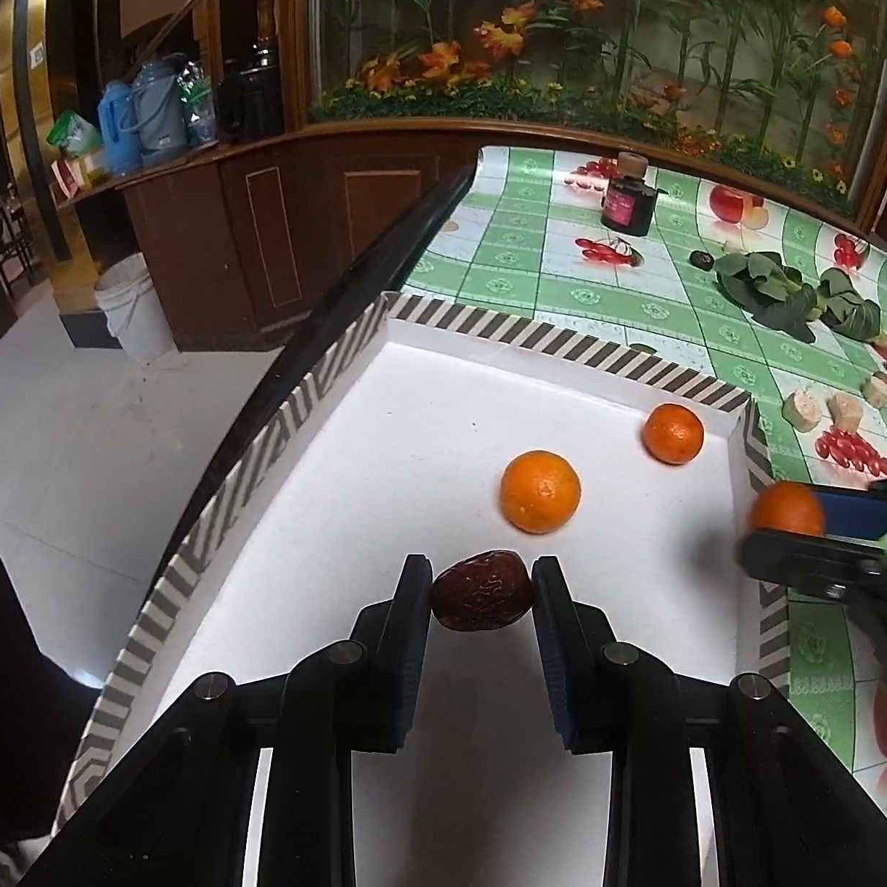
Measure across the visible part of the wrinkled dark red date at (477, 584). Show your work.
Real size ≈ 2.0 cm
Endpoints: (469, 558), (492, 628)
Size in the image = √((492 - 469)² + (628 - 558)²) = 74 px
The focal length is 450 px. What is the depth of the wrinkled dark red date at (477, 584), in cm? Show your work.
Depth = focal length · real size / size in the image = 450 · 2.0 / 74 = 12.2 cm
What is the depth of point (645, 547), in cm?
19.4
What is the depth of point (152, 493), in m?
1.02
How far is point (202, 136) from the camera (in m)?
0.89
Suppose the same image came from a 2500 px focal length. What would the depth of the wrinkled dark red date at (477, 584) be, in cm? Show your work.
Depth = focal length · real size / size in the image = 2500 · 2.0 / 74 = 67.6 cm
